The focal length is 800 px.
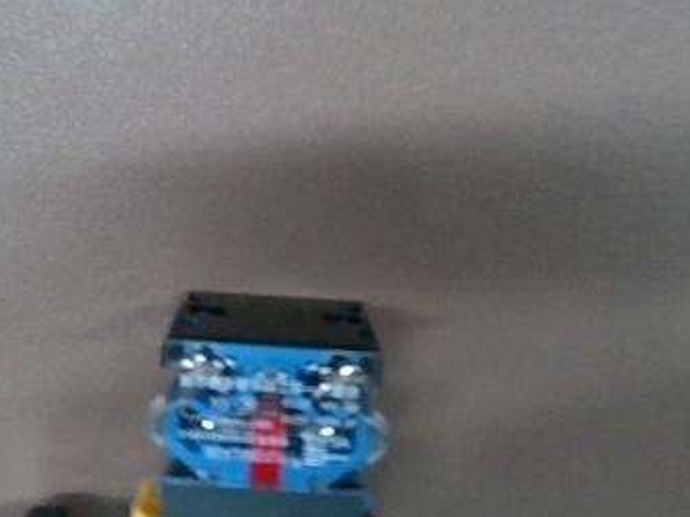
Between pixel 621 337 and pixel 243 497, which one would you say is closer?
pixel 243 497

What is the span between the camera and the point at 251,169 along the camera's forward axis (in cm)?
14.1

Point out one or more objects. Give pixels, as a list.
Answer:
- yellow-capped button [146,513]

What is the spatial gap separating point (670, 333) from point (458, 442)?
44 millimetres

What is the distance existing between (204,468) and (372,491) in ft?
0.150

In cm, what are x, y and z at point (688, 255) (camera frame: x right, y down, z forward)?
(6.2, 0.0, 15.1)

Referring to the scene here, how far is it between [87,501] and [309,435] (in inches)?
2.29

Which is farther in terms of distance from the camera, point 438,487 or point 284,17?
point 438,487

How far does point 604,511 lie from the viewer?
0.161 metres

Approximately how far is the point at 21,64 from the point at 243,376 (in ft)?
0.221

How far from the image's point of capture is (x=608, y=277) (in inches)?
5.94

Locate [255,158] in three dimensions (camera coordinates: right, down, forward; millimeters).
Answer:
(-16, -18, 141)

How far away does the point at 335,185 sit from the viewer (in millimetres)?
143

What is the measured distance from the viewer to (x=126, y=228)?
142 mm

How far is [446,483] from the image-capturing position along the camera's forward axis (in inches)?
6.20

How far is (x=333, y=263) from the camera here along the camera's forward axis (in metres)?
0.146

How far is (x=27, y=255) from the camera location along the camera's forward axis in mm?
141
